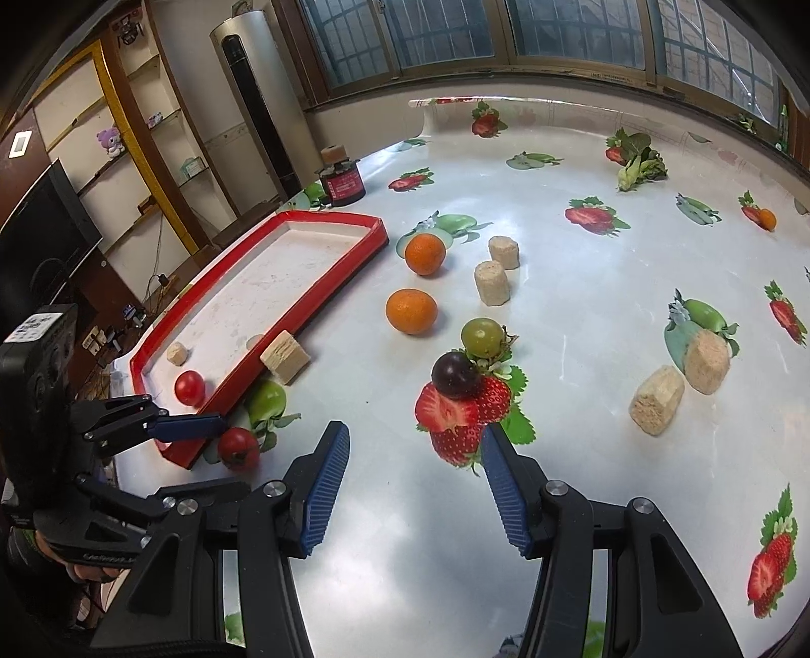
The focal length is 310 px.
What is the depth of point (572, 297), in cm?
21.8
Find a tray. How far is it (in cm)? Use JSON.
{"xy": [285, 270], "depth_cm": 33.3}
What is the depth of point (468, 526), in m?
0.142
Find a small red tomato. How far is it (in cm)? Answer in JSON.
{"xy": [237, 448], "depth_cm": 17.2}
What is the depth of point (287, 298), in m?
0.296
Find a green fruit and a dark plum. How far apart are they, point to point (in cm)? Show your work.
Green fruit: at (482, 334), depth: about 19.0 cm
Dark plum: at (456, 378), depth: about 17.7 cm
Offset in the image plane: about 3.1 cm
Depth offset = 19.0 - 17.7 = 1.3 cm
Total distance = sqrt(offset in the image plane^2 + depth offset^2) = sqrt(3.1^2 + 1.3^2) = 3.4 cm
